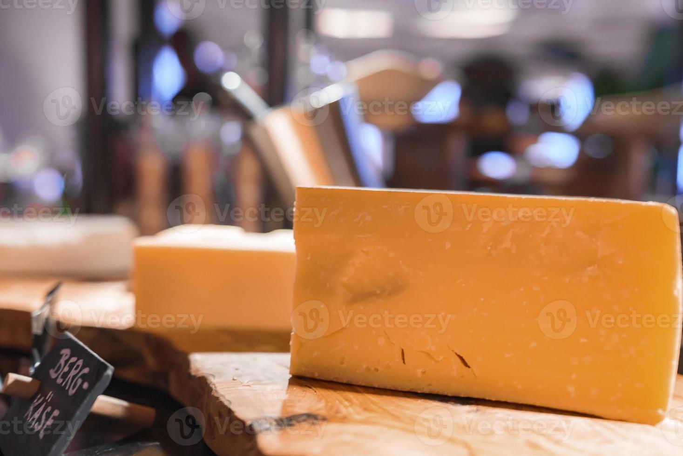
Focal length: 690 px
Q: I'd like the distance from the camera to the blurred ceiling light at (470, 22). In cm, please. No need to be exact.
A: 412
